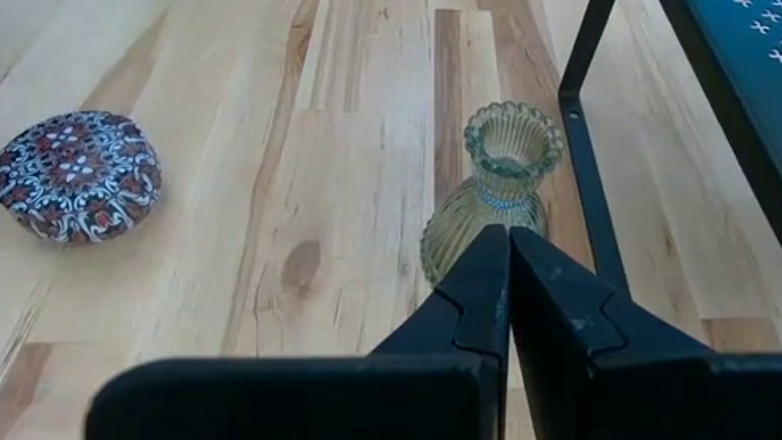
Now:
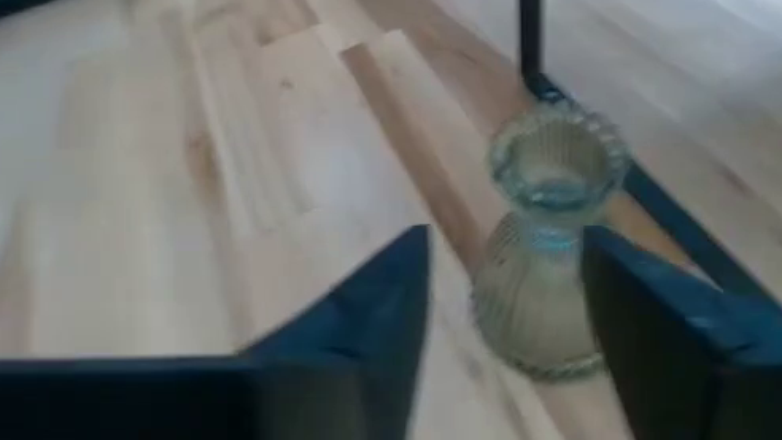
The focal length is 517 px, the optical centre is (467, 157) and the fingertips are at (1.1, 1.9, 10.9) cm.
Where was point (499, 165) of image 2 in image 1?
[474, 135]
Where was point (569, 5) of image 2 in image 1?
[632, 55]
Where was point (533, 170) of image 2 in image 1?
[497, 148]
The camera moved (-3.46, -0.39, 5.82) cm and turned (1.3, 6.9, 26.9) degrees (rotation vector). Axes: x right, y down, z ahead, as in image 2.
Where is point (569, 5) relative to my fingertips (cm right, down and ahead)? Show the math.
In image 1: (632, 55)
Lens distortion: small
Without the rotation = (632, 55) rotated by (-1.3, -6.9, -26.9) degrees = (508, 21)
Shift in x = 508 - 569 = -61 px
Pixels from centre = 508 - 467 = 41 px
Depth = (focal length * move right - pixels from centre * move ahead) / shift = (517 * (-3.46) - 41 * 5.82) / (-61) = (-1788.82 - 238.62) / (-61) = -2027.44 / (-61) = 33.2 cm
Right of the camera = (x - centre x) * depth / focal length = (569 - 467) * 33.2 / 517 = 6.6 cm
Down from the camera = (y - centre y) * depth / focal length = (5 - 157) * 33.2 / 517 = -9.8 cm
Offset = (right, down, depth) - fingertips = (6.6, -9.8, 33.2) - (1.1, 1.9, 10.9) = (5.5, -11.7, 22.3) cm
Between the fingers? no
